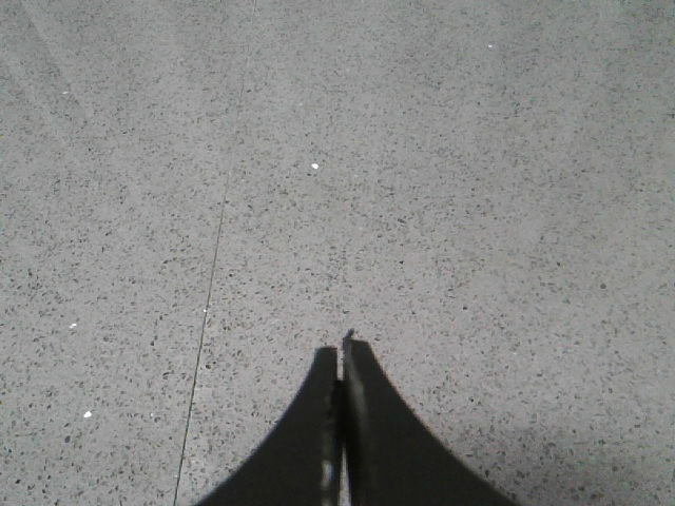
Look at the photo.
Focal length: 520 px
which is deeper point (634,185) or point (50,453)
Answer:
Point (634,185), I'd say.
Point (573,261) — depth? Measure in mm. Roughly is fine.
Answer:
It's roughly 323 mm from the lens.
Length of the straight line joining point (50,453) and point (634,185)? Measure in mm. Roughly is fine.
Answer:
About 390 mm, straight-line.
What depth would a depth sensor at the camera report for point (329,147)? Measure in mm. Roughly is fine.
Answer:
It's 395 mm away.
Which is further into the scene, point (215,109) or point (142,273)?
Answer:
Point (215,109), I'd say.
